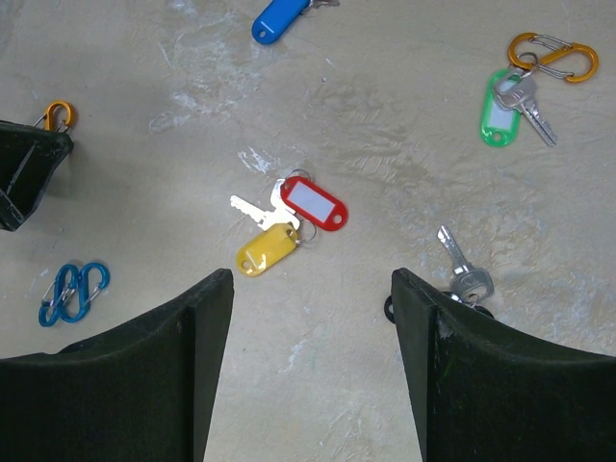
what's the camera-frame offset from the green-tagged key at 499,120 to the yellow-tagged key at 274,243 (left/right, up/down, forward/back)? Round it.
14 cm to the left, 8 cm down, 2 cm forward

When the red-tagged key at 313,202 is moved to the green-tagged key at 499,120, does it go right or left in the photo?
right

In the wrist camera image, does the green-tagged key at 499,120 need to be moved right or left to be at the blue key at 274,29?
left

For moving the blue key at 274,29 to the red-tagged key at 313,202, state the direction in the image: up or down.
down

Quick check: is the red-tagged key at 313,202 too wide for fingers that open to 1 cm? (Y/N)
Y

